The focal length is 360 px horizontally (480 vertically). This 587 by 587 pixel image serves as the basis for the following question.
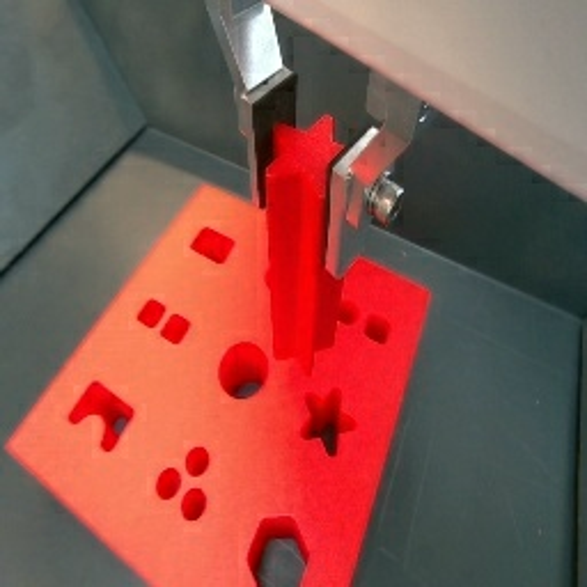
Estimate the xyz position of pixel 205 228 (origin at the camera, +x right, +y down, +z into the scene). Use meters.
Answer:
(-0.074, -0.044, 0.325)

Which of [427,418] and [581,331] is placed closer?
[427,418]

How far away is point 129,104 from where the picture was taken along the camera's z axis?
46.6cm

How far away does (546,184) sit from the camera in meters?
0.279

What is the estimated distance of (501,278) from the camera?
34.5 cm

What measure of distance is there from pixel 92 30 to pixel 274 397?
1.379 feet

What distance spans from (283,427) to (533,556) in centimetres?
18.3

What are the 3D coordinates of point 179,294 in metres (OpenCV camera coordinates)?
(-0.087, 0.001, 0.290)

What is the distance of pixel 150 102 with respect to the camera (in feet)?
1.491

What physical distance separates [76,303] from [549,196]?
426mm

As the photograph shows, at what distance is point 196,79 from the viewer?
1.294 ft

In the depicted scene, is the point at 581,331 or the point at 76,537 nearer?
the point at 76,537

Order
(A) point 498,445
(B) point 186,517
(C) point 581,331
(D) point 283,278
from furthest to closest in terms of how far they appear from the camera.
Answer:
(C) point 581,331 > (A) point 498,445 > (B) point 186,517 > (D) point 283,278

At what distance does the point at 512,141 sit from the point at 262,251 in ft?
0.826

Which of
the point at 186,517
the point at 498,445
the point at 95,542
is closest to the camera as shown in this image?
the point at 186,517

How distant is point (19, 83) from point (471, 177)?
0.465 meters

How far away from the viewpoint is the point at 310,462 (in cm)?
22.7

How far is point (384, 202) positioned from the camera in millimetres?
107

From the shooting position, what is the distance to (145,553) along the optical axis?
203 millimetres

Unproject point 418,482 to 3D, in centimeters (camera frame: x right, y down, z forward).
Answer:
(9.8, 10.6, 26.5)

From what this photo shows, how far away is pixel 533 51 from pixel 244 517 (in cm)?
21.2

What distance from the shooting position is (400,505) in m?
0.258

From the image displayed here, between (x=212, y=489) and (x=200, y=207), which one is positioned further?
(x=200, y=207)
